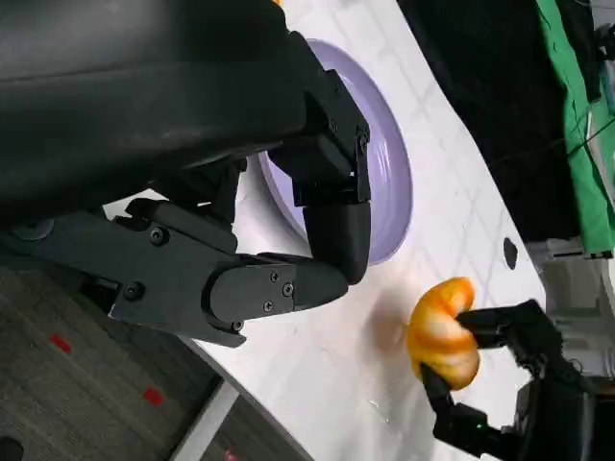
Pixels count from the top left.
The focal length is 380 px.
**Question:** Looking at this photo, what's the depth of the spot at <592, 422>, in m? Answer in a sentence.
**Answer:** The distance from the camera to the spot at <592, 422> is 0.234 m.

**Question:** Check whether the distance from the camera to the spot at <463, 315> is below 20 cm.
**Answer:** no

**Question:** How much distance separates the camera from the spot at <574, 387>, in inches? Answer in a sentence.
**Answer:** From the viewpoint of this photo, the spot at <574, 387> is 9.4 in away.

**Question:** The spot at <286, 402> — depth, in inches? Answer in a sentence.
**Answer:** The estimated depth of the spot at <286, 402> from the camera is 10.5 in.

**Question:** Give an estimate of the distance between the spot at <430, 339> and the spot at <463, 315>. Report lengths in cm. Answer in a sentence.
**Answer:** The direct distance between the spot at <430, 339> and the spot at <463, 315> works out to 3.5 cm.

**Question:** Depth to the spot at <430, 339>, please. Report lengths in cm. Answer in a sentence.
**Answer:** The spot at <430, 339> is at a depth of 30.2 cm.

